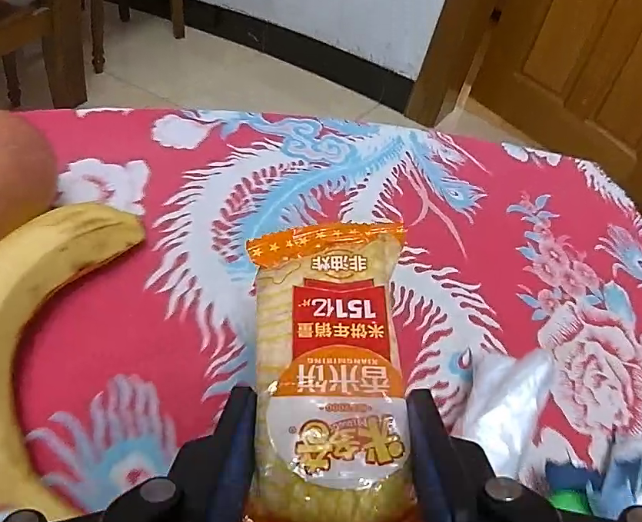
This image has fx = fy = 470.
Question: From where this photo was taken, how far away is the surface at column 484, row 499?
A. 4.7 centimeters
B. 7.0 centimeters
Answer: B

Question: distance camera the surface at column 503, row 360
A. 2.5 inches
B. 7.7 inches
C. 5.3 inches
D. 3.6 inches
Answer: B

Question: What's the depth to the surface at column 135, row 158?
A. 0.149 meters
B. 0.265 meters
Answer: B

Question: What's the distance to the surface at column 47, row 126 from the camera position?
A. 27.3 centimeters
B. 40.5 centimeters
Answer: A

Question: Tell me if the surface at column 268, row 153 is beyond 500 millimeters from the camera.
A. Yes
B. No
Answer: B

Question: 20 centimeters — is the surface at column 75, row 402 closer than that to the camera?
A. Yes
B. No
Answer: A

